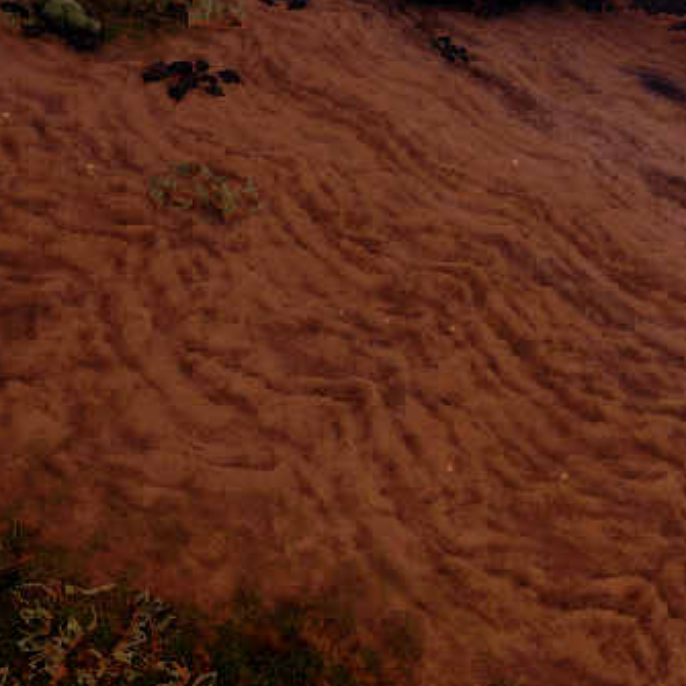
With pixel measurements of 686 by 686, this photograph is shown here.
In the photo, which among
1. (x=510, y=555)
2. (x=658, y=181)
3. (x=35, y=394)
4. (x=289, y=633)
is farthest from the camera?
(x=658, y=181)

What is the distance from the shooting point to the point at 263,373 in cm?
306

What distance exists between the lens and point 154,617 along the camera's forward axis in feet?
7.00

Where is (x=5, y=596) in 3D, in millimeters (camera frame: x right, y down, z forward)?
(-1100, 823, 2001)

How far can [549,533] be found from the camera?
3.03 m

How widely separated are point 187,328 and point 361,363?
88 cm

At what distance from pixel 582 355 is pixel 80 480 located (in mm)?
2874

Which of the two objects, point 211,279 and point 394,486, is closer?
point 394,486

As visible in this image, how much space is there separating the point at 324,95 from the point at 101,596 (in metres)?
4.39

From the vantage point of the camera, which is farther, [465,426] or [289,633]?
[465,426]

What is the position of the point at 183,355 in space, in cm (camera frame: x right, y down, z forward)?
(-75, 5, 295)

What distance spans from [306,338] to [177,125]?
2.00m

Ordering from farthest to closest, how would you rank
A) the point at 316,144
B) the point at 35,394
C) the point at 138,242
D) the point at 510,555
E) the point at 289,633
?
the point at 316,144 → the point at 138,242 → the point at 510,555 → the point at 35,394 → the point at 289,633

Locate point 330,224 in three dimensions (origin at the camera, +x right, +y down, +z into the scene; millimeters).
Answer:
(-105, -746, 4105)

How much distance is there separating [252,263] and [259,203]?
61 cm

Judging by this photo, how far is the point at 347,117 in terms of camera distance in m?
5.17

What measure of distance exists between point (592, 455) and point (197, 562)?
2.04 m

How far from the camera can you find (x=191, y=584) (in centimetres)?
227

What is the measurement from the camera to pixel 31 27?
4485 mm

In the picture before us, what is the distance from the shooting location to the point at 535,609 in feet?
8.84

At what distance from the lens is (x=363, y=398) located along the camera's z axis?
3.18 metres

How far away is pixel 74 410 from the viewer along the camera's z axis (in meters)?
2.57
